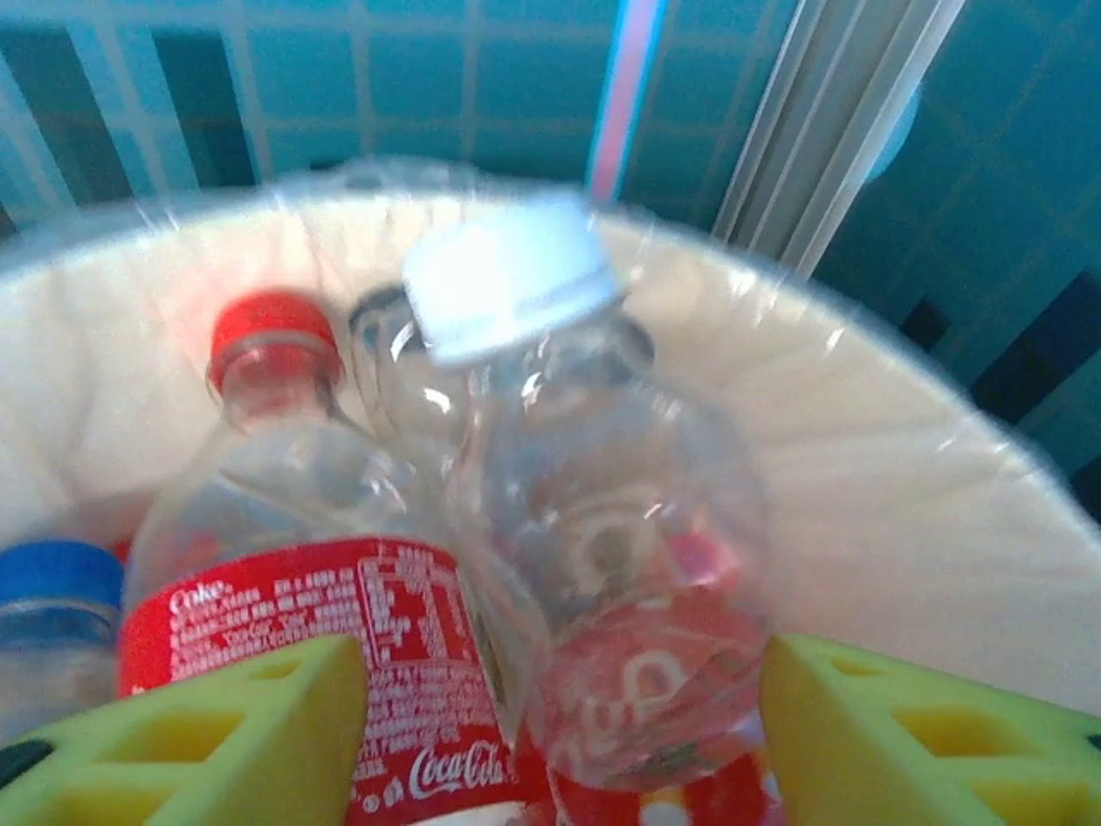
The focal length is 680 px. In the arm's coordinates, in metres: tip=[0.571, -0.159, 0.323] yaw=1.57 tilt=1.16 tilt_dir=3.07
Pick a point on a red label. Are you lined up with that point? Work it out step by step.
Red label: pixel (434, 756)
Going straight down, the gripper lands at: (550, 700)
Offset right in the image ≈ -0.017 m
Offset up in the image ≈ -0.009 m
Image right, in the arm's axes = (cos(yaw), sin(yaw)) = (cos(1.57), sin(1.57)) = (0.001, 1.000)
Image up, in the arm's axes = (-sin(yaw), cos(yaw)) = (-1.000, 0.001)
Move = offset right · image right + offset up · image up = -0.017 · (0.001, 1.000) + (-0.009) · (-1.000, 0.001) = (0.009, -0.017) m
Target = tip + move = (0.571, -0.159) + (0.009, -0.017) = (0.580, -0.176) m
Length of the move = √(0.009² + (-0.017)²) = 0.019 m
Lined up (within 0.02 m)? 0.019 < 0.02, so yes
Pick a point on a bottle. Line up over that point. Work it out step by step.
Bottle: pixel (59, 584)
Going straight down, the gripper lands at: (550, 700)
Offset right in the image ≈ -0.109 m
Offset up in the image ≈ 0.038 m
Image right, in the arm's axes = (cos(yaw), sin(yaw)) = (cos(1.57), sin(1.57)) = (0.001, 1.000)
Image up, in the arm's axes = (-sin(yaw), cos(yaw)) = (-1.000, 0.001)
Move = offset right · image right + offset up · image up = -0.109 · (0.001, 1.000) + 0.038 · (-1.000, 0.001) = (-0.038, -0.109) m
Target = tip + move = (0.571, -0.159) + (-0.038, -0.109) = (0.533, -0.268) m
Length of the move = √((-0.038)² + (-0.109)²) = 0.115 m
Lined up to begin with (within 0.02 m)? 0.115 ≥ 0.02, so no
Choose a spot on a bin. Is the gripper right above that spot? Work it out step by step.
Bin: pixel (931, 546)
Going straight down, the gripper lands at: (550, 700)
Offset right in the image ≈ 0.093 m
Offset up in the image ≈ 0.044 m
Image right, in the arm's axes = (cos(yaw), sin(yaw)) = (cos(1.57), sin(1.57)) = (0.001, 1.000)
Image up, in the arm's axes = (-sin(yaw), cos(yaw)) = (-1.000, 0.001)
Move = offset right · image right + offset up · image up = 0.093 · (0.001, 1.000) + 0.044 · (-1.000, 0.001) = (-0.044, 0.093) m
Target = tip + move = (0.571, -0.159) + (-0.044, 0.093) = (0.527, -0.066) m
Length of the move = √((-0.044)² + 0.093²) = 0.103 m
Lined up (within 0.02 m)? 0.103 ≥ 0.02, so no
